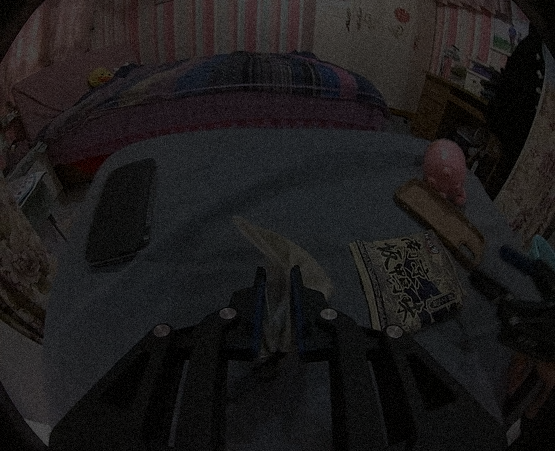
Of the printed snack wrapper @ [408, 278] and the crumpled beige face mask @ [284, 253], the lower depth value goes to the crumpled beige face mask.
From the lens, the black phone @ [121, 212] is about 18.8 cm away.
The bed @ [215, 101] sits 81.3 cm from the camera.
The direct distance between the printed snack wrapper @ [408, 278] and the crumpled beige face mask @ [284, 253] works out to 11.9 cm.
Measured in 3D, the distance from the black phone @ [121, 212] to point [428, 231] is 33.9 cm.
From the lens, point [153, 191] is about 22.3 cm away.
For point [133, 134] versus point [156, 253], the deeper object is point [133, 134].
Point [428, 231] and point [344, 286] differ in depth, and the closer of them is point [344, 286].
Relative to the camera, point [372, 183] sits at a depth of 25.7 cm.
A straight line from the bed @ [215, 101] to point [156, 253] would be 86.8 cm long.
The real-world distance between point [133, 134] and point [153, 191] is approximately 93.5 cm.
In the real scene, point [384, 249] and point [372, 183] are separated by 11.2 cm, point to point.
